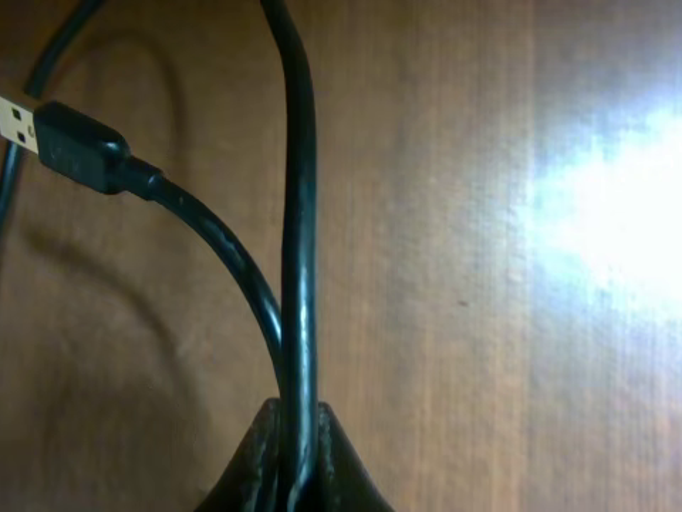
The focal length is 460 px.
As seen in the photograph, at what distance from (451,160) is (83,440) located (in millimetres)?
188

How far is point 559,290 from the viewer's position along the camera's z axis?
0.577 feet

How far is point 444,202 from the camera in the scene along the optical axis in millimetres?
182

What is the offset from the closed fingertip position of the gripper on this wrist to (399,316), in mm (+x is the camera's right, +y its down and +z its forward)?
(30, -12, 84)

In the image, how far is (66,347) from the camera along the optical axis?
0.611 feet

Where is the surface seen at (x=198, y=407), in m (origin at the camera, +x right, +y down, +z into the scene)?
(-0.057, 0.060, 0.180)

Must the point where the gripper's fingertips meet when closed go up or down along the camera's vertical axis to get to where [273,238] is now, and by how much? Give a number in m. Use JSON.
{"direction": "up", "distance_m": 0.042}

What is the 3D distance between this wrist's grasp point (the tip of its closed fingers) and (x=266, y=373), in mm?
89

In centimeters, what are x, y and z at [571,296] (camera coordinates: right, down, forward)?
(8.4, 1.5, 17.5)

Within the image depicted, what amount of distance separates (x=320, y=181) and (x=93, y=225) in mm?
100

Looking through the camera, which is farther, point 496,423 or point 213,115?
point 213,115

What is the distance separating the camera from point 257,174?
0.618 feet

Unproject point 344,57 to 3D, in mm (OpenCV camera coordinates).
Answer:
(1, -82, 191)

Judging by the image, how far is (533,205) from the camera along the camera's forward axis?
0.18 meters

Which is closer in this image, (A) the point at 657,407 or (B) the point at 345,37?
(A) the point at 657,407

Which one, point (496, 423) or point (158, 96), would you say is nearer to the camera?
point (496, 423)

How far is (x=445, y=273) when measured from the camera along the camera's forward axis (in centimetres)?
17.9

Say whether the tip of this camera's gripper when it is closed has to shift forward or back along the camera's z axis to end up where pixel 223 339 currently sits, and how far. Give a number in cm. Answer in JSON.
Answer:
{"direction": "forward", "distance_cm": 8.8}

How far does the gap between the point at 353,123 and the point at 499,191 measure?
0.06 meters

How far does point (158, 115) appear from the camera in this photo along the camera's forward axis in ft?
0.64

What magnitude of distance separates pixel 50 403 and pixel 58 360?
0.02m

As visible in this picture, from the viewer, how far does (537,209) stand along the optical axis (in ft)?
0.59

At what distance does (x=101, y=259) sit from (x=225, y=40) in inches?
4.28

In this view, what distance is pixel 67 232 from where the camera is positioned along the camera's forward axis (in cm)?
19.2

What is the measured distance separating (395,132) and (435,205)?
0.109 feet
